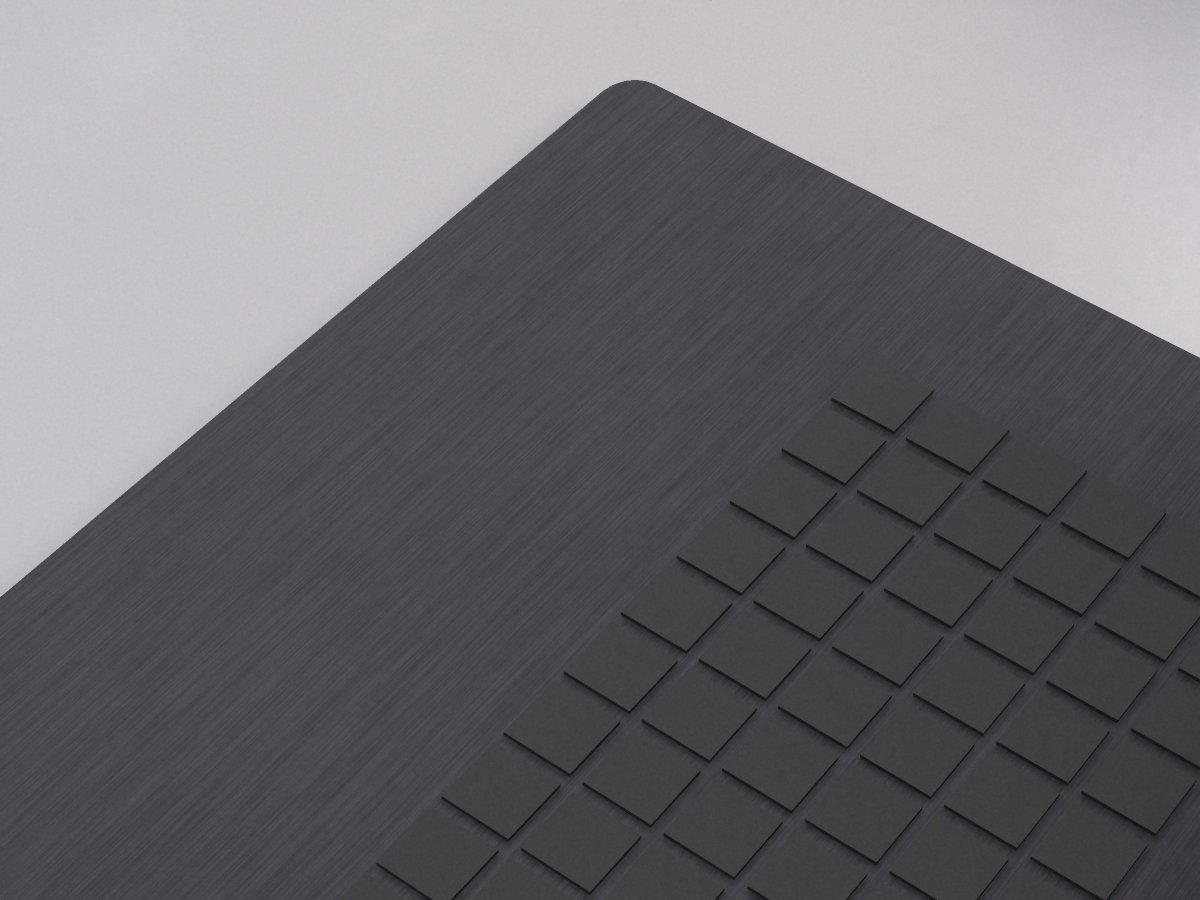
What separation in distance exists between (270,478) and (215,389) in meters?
0.04

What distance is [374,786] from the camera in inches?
20.79

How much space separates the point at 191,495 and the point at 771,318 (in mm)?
134

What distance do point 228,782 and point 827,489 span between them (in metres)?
0.14

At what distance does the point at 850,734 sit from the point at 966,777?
0.077 ft

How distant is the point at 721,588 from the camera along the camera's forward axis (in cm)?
56.4

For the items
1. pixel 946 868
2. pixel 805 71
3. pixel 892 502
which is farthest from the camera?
pixel 805 71

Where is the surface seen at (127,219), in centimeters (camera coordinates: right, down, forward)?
(-11.0, -5.4, 65.0)

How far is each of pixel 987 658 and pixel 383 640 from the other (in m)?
0.12

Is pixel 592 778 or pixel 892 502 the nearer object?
pixel 592 778

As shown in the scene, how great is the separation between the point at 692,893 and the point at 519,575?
83 mm

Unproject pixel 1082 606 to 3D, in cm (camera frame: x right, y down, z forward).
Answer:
(9.7, 3.2, 56.3)

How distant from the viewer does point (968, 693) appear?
547 mm

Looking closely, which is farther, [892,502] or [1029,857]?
[892,502]

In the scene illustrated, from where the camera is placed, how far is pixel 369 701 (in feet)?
1.78

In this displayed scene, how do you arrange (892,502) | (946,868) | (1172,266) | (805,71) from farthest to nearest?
(805,71) → (1172,266) → (892,502) → (946,868)

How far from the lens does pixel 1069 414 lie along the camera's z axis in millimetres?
600

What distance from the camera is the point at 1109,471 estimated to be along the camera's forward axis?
23.21 inches

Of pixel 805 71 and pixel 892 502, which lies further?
pixel 805 71

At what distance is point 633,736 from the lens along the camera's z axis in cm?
53.7

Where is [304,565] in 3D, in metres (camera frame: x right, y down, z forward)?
(-0.060, 0.023, 0.565)

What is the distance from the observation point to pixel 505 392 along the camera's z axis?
600mm

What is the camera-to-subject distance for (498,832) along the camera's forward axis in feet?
1.71
